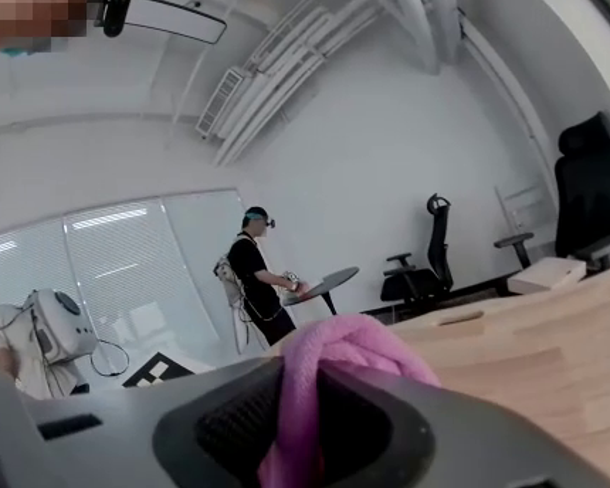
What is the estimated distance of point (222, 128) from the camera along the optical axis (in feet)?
7.508

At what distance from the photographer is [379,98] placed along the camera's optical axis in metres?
1.792

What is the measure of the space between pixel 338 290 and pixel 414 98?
2.164 m

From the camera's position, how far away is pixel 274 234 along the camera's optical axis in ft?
9.893

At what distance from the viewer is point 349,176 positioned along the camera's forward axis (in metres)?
2.173

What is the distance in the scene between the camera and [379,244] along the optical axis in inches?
84.15

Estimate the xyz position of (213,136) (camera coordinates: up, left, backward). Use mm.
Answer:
(1607, 1349, -2865)

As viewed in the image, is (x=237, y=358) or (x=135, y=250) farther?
(x=237, y=358)

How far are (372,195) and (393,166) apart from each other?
344mm

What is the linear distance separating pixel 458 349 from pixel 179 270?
2375 millimetres

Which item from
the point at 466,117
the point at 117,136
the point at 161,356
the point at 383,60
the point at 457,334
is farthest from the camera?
the point at 117,136

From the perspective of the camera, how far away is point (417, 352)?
0.385 m

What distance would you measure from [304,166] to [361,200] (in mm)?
813

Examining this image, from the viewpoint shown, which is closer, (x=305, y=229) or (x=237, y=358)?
(x=237, y=358)

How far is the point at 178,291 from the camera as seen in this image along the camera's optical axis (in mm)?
1978

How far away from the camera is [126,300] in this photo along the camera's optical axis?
1613mm

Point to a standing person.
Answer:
[254, 264]

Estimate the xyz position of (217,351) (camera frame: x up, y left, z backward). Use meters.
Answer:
(-1.148, 0.935, -2.042)
